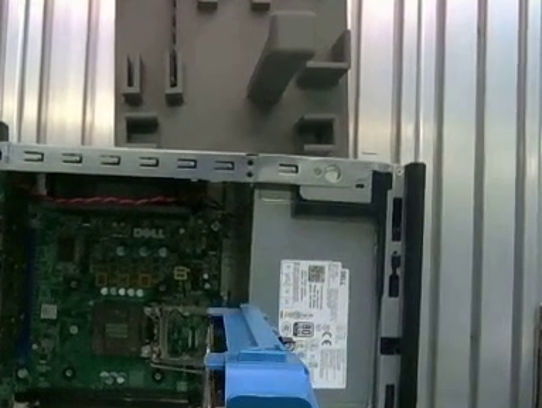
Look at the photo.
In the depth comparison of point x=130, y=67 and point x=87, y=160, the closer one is point x=87, y=160.
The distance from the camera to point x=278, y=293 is 34.2 centimetres.
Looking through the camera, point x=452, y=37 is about 54.7 centimetres away.
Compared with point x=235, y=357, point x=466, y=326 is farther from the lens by 39.4 centimetres.
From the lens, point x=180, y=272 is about 46.1 centimetres away.
